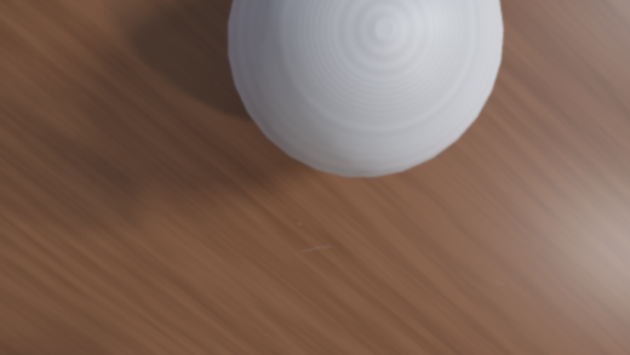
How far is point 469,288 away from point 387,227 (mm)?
approx. 37 millimeters
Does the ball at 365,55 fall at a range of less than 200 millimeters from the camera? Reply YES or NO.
YES
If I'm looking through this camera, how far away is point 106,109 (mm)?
approx. 162 millimeters
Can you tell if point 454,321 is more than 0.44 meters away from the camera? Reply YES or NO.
NO
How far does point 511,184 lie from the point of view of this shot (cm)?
approx. 17.0 centimeters
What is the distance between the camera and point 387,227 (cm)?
approx. 17.1 centimeters
